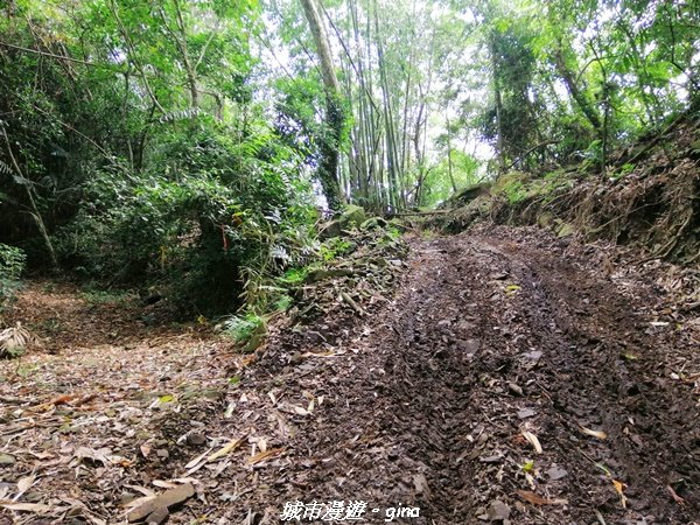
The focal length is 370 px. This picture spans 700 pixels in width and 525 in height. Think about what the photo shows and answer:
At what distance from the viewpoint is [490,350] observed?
2.46 meters

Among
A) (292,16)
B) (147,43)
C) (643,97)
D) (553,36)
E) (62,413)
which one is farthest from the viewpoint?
(292,16)

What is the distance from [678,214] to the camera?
11.0 ft

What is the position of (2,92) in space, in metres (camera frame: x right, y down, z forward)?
(-5.99, -2.93, 6.45)

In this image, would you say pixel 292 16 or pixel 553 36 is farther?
pixel 292 16

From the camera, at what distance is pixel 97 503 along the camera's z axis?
1.44 meters

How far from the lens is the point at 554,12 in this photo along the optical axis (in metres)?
4.66

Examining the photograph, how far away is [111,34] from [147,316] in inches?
203

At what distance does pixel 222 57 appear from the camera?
742 centimetres

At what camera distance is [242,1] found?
666cm

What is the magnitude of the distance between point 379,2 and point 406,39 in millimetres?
1847

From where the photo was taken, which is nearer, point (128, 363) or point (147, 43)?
point (128, 363)

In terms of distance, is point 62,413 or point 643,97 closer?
point 62,413

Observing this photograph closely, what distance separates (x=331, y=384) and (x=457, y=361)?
823 mm

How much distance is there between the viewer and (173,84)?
6918 millimetres

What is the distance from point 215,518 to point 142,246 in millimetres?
4860

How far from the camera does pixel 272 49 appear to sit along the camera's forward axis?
12.2 m

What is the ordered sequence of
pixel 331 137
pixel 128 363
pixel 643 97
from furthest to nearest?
pixel 331 137
pixel 643 97
pixel 128 363

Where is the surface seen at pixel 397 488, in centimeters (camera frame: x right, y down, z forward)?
(19, 90, 148)

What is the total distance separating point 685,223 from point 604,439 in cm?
255

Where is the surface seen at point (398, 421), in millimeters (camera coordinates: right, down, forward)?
(241, 791, 1856)

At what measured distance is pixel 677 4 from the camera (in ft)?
11.4

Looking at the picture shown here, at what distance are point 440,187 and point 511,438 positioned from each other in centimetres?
1773
